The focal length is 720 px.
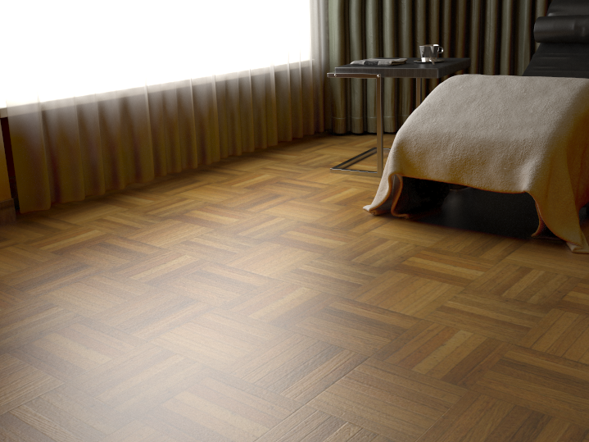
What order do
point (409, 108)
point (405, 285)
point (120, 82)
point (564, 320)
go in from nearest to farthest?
point (564, 320), point (405, 285), point (120, 82), point (409, 108)

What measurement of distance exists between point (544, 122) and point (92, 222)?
1777 millimetres

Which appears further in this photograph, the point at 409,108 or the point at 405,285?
the point at 409,108

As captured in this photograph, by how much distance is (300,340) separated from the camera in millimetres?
1888

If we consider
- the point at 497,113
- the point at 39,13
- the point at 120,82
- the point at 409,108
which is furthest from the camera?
the point at 409,108

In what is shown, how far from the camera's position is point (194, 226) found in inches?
112

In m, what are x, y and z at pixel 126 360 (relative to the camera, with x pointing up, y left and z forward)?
(-0.35, 0.42, 1.82)

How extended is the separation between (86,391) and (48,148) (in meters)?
1.62

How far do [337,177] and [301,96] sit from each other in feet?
2.96

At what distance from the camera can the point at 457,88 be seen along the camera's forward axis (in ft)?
9.38

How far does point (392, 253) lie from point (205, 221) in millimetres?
820

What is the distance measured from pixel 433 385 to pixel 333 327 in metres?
0.37

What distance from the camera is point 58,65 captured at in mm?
2954

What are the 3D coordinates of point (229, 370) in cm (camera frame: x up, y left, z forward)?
(-36, 16, 175)

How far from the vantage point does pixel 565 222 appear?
2454mm

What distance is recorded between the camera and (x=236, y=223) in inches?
113

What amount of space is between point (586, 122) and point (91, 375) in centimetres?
188

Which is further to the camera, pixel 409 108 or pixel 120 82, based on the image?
pixel 409 108

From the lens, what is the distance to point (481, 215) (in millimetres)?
2849

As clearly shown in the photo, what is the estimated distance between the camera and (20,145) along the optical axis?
2.89 metres

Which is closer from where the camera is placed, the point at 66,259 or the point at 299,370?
the point at 299,370

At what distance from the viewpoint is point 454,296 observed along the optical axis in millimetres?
2121

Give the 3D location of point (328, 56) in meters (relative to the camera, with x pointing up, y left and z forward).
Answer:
(1.01, -0.21, 4.42)
